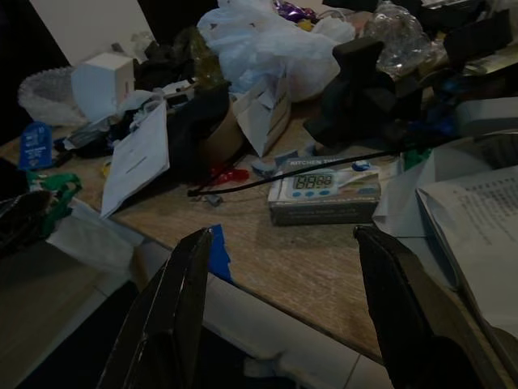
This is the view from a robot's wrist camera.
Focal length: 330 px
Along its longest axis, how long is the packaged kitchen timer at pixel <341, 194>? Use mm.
approximately 81 mm
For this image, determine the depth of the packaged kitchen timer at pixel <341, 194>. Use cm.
approximately 22.9 cm
